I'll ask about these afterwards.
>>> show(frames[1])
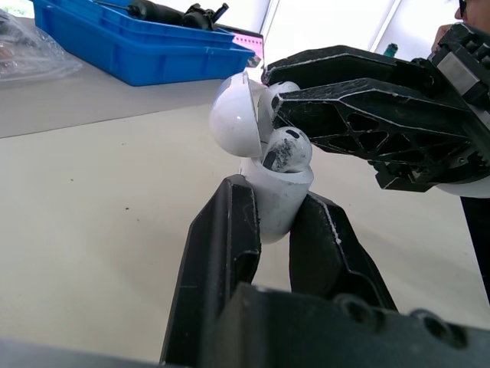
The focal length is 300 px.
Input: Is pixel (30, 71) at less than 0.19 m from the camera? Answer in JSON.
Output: {"answer": false}
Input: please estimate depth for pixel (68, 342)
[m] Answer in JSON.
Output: {"answer_m": 0.127}
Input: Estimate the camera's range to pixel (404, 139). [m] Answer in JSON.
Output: {"answer_m": 0.097}
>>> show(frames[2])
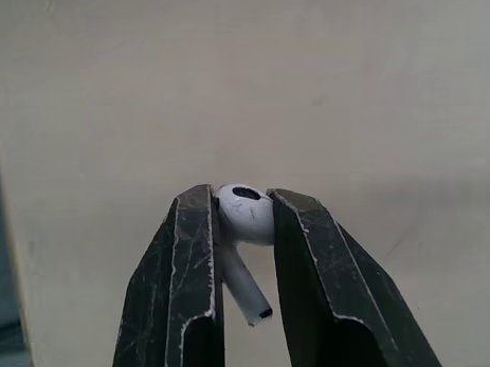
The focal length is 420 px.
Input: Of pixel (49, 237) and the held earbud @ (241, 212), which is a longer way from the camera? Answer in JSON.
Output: {"answer": "pixel (49, 237)"}
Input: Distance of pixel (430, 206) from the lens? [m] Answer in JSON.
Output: {"answer_m": 0.125}
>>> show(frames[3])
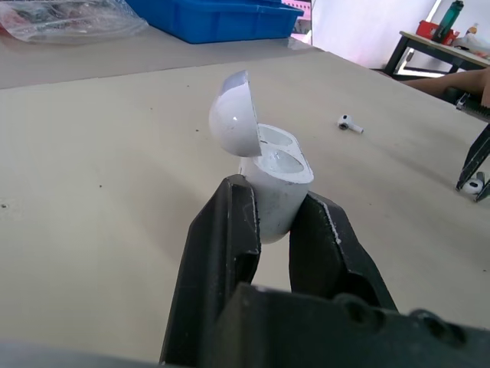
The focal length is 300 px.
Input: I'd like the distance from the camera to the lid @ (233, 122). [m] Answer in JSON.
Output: {"answer_m": 0.070}
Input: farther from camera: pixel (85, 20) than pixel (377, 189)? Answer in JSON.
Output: {"answer": true}
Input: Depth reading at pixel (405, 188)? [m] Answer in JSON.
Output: {"answer_m": 0.265}
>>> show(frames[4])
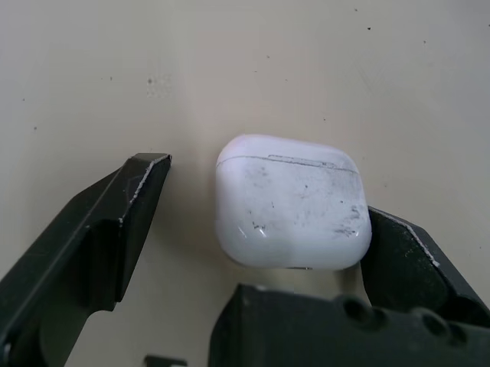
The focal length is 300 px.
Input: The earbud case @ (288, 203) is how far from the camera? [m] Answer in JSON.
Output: {"answer_m": 0.083}
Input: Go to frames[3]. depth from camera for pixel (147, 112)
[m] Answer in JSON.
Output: {"answer_m": 0.268}
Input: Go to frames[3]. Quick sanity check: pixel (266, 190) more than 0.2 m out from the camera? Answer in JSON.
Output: {"answer": false}
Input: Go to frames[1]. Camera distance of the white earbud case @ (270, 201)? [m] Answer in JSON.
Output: {"answer_m": 0.081}
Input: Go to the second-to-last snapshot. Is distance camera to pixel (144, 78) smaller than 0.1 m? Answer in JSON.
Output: {"answer": false}
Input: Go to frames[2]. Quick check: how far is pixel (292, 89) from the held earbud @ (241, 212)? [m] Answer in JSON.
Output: {"answer_m": 0.052}
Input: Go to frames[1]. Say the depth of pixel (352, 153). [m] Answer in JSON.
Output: {"answer_m": 0.103}
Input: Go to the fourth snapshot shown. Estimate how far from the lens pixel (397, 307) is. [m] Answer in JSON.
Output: {"answer_m": 0.078}
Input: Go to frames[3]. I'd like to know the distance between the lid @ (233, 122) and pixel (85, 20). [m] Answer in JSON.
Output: {"answer_m": 0.389}
